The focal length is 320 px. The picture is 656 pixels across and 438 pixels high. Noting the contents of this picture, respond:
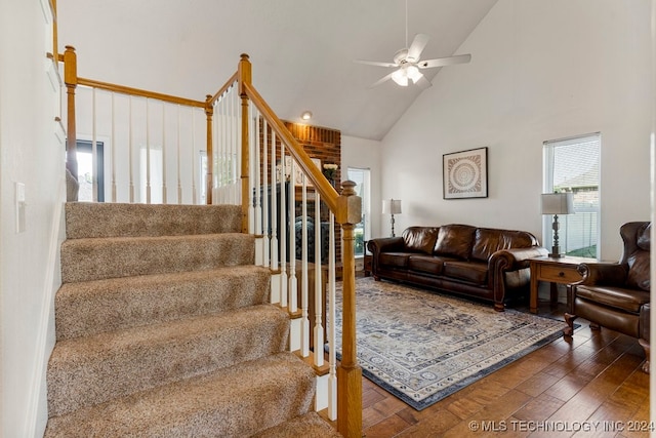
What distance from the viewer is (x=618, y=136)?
3.56m

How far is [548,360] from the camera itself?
7.93 ft

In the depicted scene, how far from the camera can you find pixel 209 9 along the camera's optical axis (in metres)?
3.66

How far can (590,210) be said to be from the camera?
3873 mm

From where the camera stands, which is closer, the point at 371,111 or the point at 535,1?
the point at 535,1

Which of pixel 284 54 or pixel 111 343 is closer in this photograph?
pixel 111 343

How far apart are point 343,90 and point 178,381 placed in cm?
496

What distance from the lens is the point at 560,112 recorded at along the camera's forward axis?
406cm

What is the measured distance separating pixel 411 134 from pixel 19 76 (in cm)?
585

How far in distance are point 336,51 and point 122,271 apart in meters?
4.18

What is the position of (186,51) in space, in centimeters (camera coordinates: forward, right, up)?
(399, -178, 210)

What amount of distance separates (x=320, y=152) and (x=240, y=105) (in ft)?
12.0

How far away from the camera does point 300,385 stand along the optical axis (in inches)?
55.1

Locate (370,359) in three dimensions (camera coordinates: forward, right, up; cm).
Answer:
(244, 33, -108)

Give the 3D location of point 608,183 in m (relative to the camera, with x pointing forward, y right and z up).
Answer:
(3.64, 3.21, 0.41)

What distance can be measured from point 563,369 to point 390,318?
1.50m

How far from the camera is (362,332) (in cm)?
297

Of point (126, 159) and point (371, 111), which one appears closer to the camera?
point (126, 159)

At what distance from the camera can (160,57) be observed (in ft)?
13.0

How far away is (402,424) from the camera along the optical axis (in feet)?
5.66

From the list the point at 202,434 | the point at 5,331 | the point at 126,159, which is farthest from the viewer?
the point at 126,159

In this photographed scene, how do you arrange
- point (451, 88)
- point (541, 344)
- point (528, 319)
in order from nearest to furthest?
1. point (541, 344)
2. point (528, 319)
3. point (451, 88)

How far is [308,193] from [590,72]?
395cm
